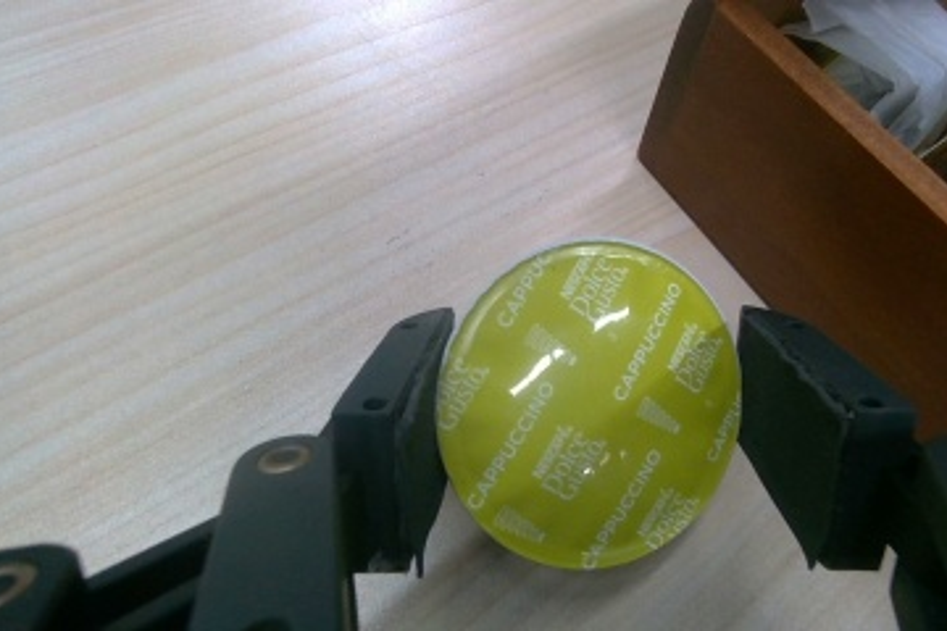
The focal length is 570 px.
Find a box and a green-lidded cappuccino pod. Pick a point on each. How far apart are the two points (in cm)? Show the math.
Box: pixel (861, 237), depth ≈ 10.9 cm
Green-lidded cappuccino pod: pixel (590, 393), depth ≈ 8.2 cm
Offset across the image ≈ 6.0 cm
Depth offset = 10.9 − 8.2 = 2.7 cm
Total distance = √(offset across the image² + depth offset²) = √(6.0² + 2.7²) = 6.6 cm
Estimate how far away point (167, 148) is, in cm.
14.7
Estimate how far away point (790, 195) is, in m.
0.12
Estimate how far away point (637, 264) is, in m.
0.09
